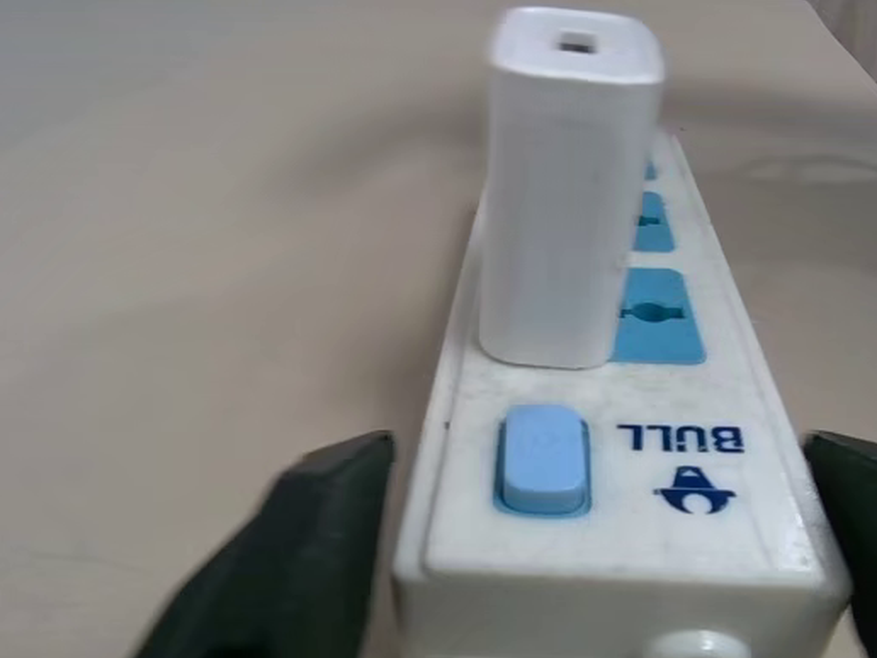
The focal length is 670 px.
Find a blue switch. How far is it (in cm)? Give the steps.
Position in the image: (544, 458)
Edge pixels: (497, 460), (588, 460)
Size in the image = 588 - 497 = 91 px
Physical size ≈ 1.3 cm
Depth = focal length * physical size / size in the image = 670 * 1.3 / 91 = 9.6 cm
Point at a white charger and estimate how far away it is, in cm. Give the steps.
Position in the image: (568, 182)
Edge pixels: (487, 183), (641, 194)
Size in the image = sqrt((641 - 487)^2 + (194 - 183)^2) = 154 px
Physical size ≈ 2.1 cm
Depth = focal length * physical size / size in the image = 670 * 2.1 / 154 = 9.1 cm
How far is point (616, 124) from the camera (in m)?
0.083
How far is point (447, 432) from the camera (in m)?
0.101
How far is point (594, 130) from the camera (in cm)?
8.3
